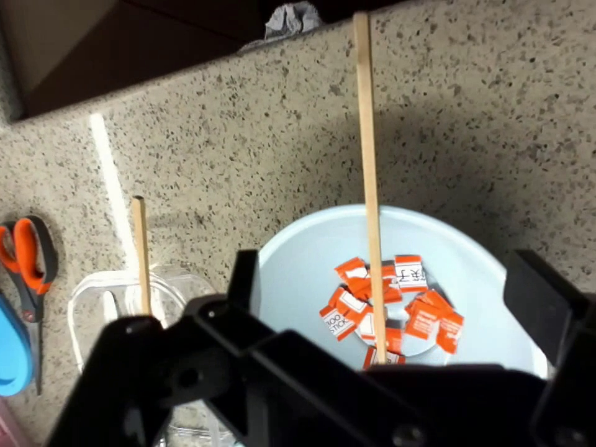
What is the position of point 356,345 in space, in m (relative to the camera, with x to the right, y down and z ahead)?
(0.042, 0.087, 0.325)

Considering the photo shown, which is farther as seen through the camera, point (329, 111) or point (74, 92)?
point (74, 92)

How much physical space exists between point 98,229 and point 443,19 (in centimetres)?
34.4

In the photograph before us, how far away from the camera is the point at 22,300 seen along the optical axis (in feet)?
1.55

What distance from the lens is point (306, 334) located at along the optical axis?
0.32m

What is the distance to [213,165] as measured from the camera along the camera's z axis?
0.38 meters

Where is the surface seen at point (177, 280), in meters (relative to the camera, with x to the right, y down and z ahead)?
(-0.107, 0.051, 0.408)

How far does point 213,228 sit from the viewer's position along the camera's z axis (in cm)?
38.7

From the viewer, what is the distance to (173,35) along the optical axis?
2.512ft

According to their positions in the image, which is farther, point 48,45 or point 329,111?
point 48,45

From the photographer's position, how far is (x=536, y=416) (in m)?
0.07

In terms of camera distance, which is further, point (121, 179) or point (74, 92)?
point (74, 92)

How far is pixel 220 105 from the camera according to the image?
36.1 centimetres

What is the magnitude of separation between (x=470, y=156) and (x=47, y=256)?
0.40 meters

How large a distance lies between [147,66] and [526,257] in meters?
0.67

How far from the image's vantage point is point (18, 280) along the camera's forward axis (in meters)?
0.47

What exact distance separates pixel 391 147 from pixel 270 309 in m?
0.14
